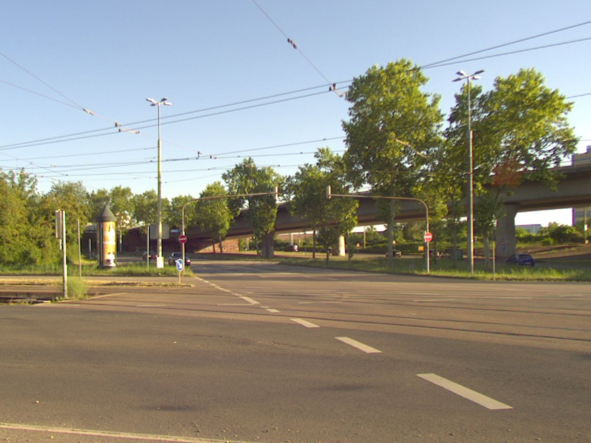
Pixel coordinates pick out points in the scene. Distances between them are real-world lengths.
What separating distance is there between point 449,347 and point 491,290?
57.5 ft

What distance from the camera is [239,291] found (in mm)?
23651

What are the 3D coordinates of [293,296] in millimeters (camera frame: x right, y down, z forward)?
(-103, 2790, 20424)

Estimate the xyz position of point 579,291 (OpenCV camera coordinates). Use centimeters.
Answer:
(1195, 298, 2474)

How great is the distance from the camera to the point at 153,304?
1649 cm

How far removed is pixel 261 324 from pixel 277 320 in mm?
797

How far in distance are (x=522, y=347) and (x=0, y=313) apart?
40.3 feet

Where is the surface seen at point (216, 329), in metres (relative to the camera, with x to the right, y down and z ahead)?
(-1.61, 2.14, 10.58)

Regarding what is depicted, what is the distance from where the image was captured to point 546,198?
8288cm

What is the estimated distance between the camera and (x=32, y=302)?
1720 centimetres

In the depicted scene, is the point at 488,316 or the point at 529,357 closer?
the point at 529,357

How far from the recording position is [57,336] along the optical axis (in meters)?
9.30

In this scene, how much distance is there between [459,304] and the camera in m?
17.0

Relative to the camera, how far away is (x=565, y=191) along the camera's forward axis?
81.6m

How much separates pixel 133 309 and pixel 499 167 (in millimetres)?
44114

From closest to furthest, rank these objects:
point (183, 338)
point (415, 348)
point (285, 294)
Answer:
point (415, 348) < point (183, 338) < point (285, 294)

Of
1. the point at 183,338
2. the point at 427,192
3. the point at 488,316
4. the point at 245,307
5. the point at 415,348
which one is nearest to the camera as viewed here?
the point at 415,348

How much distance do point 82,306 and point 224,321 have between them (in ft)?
20.1

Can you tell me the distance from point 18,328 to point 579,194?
83.2 meters

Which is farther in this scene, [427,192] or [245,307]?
[427,192]

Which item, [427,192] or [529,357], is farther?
[427,192]

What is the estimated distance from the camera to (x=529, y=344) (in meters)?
9.05

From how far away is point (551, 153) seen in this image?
1872 inches
